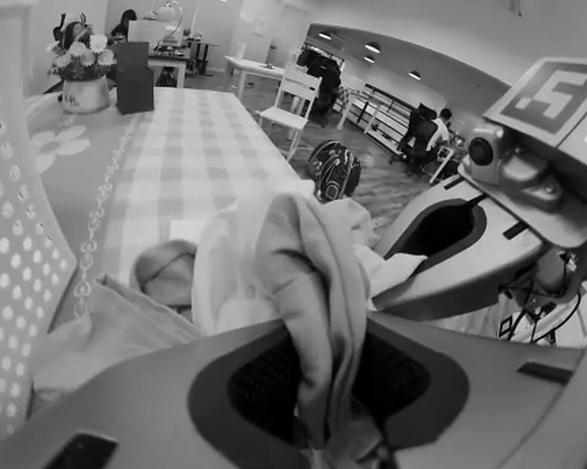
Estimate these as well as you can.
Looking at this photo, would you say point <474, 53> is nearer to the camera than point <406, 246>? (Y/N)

N

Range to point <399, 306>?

Close to 10 centimeters.

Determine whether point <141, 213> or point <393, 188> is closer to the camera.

Pretty sure it's point <141, 213>.

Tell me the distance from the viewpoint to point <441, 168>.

Somewhere near 283 centimeters.

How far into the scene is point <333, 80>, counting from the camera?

Looks like 256 centimeters.

